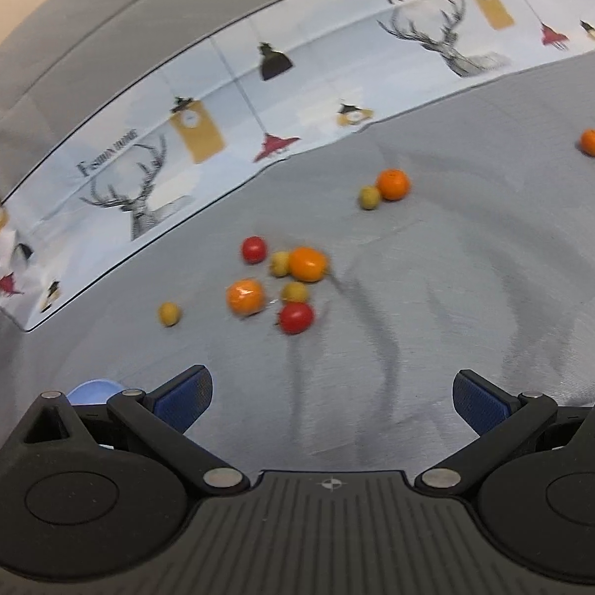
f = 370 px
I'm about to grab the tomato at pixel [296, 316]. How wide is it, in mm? My estimate is 34 mm.
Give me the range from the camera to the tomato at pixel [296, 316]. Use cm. 35.0 cm or so.
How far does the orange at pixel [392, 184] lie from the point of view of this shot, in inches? 16.2 in from the camera.
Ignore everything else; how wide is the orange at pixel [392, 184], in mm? Roughly 37 mm.
